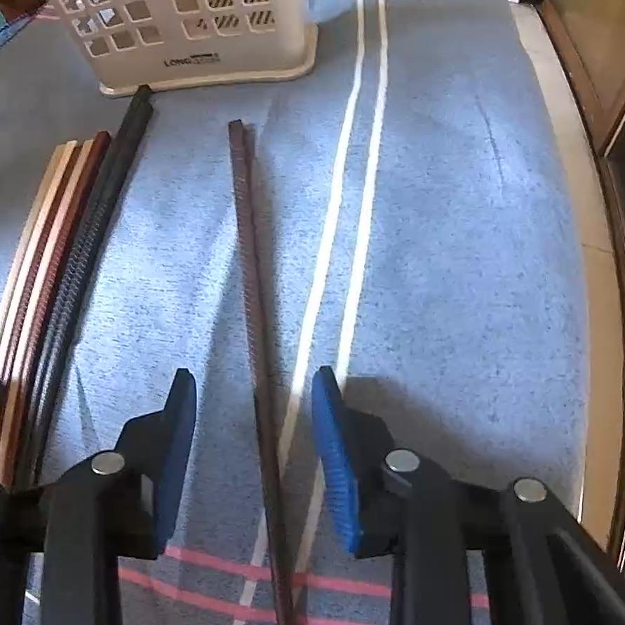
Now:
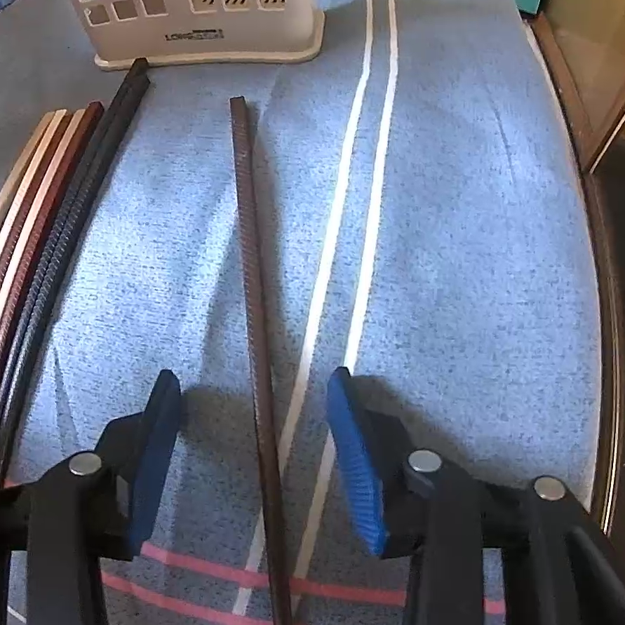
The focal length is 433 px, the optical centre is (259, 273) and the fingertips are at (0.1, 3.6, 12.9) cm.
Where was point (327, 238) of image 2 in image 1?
[321, 253]
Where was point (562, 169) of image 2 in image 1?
[552, 172]
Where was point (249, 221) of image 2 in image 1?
[248, 242]
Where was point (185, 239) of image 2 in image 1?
[191, 261]
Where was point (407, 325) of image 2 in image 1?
[396, 328]
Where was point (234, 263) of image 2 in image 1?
[235, 282]
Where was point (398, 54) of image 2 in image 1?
[388, 65]
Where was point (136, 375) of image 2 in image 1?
[150, 389]
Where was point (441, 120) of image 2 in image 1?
[431, 130]
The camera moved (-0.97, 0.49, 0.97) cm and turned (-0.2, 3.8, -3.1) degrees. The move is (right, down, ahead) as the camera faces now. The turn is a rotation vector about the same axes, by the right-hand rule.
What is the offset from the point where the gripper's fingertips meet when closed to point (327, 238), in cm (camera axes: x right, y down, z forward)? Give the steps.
Same point in image 1: (321, 253)
Lens distortion: small
Without the rotation = (321, 253) rotated by (0.2, -3.8, 3.1) degrees = (293, 254)
Shift in x = 293 − 327 = -34 px
Pixels from centre = 293 − 259 = 34 px
Depth = (focal length × move right − pixels from centre × move ahead) / shift = (433 × (-0.97) − 34 × 0.97) / (-34) = (-420.01 − 32.98) / (-34) = -452.99 / (-34) = 13.3 cm
Right of the camera = (x − centre x) × depth / focal length = (327 − 259) × 13.3 / 433 = 2.1 cm
Down from the camera = (y − centre y) × depth / focal length = (238 − 273) × 13.3 / 433 = -1.1 cm
From the fingertips = (right, down, depth) − fingertips = (2.1, -1.1, 13.3) − (0.1, 3.6, 12.9) = (2.0, -4.7, 0.4) cm
Between the fingers? no
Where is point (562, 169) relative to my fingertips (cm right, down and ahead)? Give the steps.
Same point in image 1: (552, 172)
Lens distortion: too large to triangulate
Depth ≈ 12.8 cm
Right of the camera ≈ 11.2 cm
Down from the camera ≈ -3.8 cm
From the fingertips = (right, down, depth) − fingertips = (11.2, -3.8, 12.8) − (0.1, 3.6, 12.9) = (11.1, -7.4, -0.1) cm
Between the fingers? no
